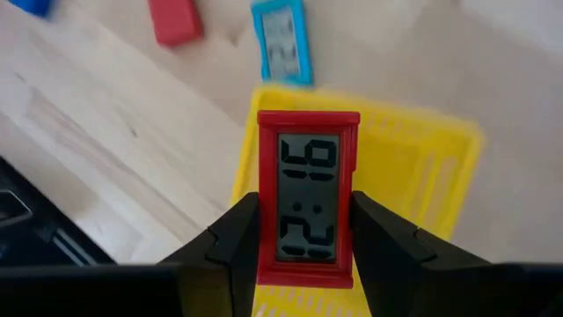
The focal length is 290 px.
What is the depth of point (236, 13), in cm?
21.4
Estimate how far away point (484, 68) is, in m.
0.171
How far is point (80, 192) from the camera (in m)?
0.281
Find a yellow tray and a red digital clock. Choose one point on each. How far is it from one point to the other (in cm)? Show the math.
Yellow tray: at (411, 174), depth ~ 18.7 cm
Red digital clock: at (308, 137), depth ~ 9.7 cm
Gap in the image plane ~ 7.9 cm
Depth gap = 18.7 - 9.7 = 9.0 cm
Total distance = sqrt(gap in the image plane**2 + depth gap**2) = sqrt(7.9**2 + 9.0**2) = 12.0 cm
